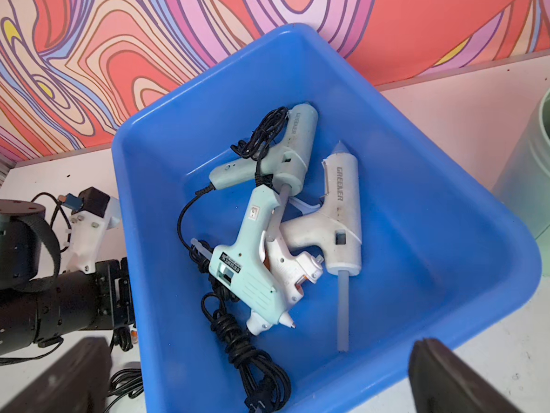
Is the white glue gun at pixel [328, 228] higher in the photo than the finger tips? Yes.
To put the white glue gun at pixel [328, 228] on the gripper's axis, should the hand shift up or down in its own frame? In the gripper's frame, the vertical direction toward the white glue gun at pixel [328, 228] is down.
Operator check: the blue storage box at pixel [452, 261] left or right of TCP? Right, no doubt.
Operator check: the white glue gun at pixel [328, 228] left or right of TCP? Right, no doubt.
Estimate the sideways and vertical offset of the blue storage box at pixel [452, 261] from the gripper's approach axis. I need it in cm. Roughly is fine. Go 18 cm to the right and 11 cm down.
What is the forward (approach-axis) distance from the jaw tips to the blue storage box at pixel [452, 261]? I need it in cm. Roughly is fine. Around 18 cm to go.
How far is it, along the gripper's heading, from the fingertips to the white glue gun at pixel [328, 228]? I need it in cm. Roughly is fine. Still 24 cm.
